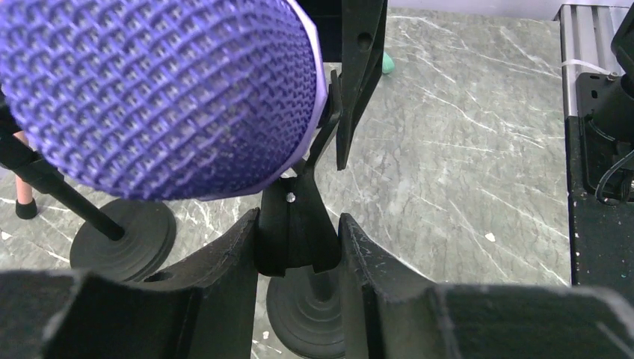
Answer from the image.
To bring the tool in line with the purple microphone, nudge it left.
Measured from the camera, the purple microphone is 2.2 inches away.
